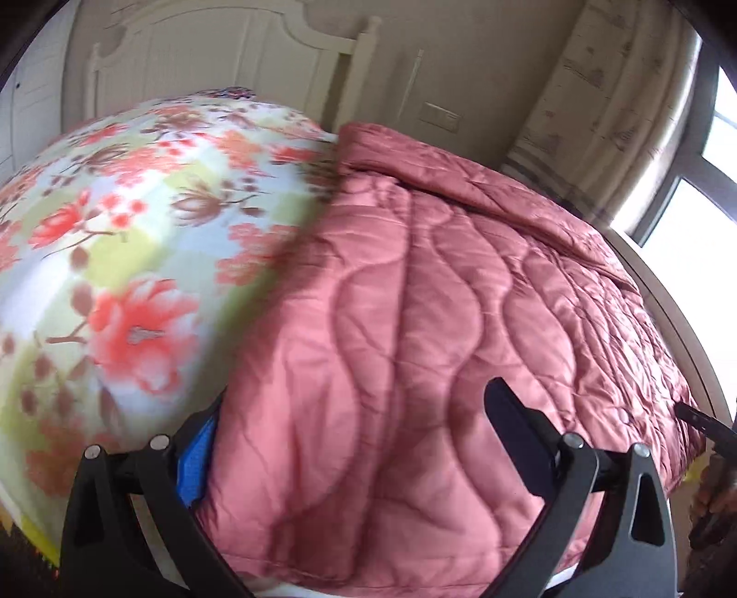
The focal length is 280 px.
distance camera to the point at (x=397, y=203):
238mm
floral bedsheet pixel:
(x=129, y=239)
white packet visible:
no
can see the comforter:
yes
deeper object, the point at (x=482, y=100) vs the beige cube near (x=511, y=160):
beige cube not visible
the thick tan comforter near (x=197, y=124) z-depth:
not found
